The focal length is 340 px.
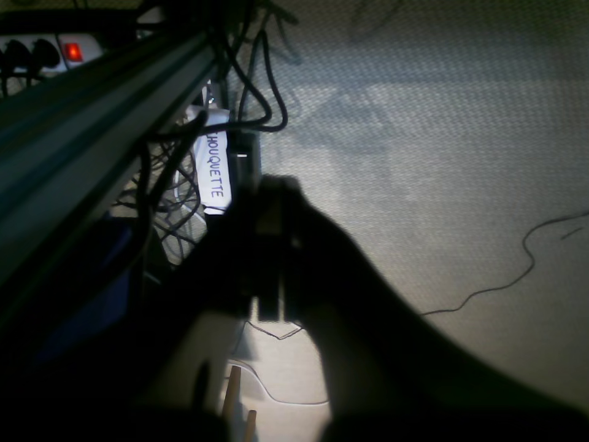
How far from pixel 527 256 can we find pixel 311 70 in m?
0.534

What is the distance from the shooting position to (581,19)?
452 mm

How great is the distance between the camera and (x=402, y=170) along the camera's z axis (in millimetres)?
562

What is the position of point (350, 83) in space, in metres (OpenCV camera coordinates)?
(0.078, -0.197, 0.488)

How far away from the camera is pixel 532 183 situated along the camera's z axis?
57.8 cm

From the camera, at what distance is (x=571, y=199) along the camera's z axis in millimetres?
596

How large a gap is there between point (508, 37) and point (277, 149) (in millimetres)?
345

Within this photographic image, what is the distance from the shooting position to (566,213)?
611 millimetres

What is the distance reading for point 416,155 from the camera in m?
0.548

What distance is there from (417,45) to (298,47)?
16.0cm

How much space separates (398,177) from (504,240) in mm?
250

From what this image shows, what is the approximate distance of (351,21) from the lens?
1.465ft

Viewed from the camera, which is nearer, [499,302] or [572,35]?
[572,35]

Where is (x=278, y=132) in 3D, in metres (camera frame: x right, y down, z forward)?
(-0.026, -0.138, 0.523)

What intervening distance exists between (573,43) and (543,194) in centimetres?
23.3

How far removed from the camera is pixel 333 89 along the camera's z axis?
19.39 inches

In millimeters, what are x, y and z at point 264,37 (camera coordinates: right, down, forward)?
(-41, -248, 452)

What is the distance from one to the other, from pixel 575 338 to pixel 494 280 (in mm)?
295

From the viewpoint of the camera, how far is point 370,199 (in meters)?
0.590

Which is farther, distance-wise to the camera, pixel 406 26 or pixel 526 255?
pixel 526 255
